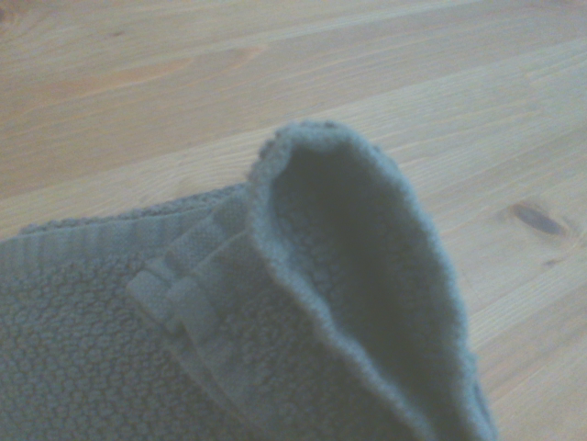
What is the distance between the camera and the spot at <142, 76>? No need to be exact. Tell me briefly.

0.28 m, roughly.

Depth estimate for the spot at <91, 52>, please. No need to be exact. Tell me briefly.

It's about 0.27 m away.

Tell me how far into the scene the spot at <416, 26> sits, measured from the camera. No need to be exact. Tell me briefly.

I'd estimate 0.36 m.

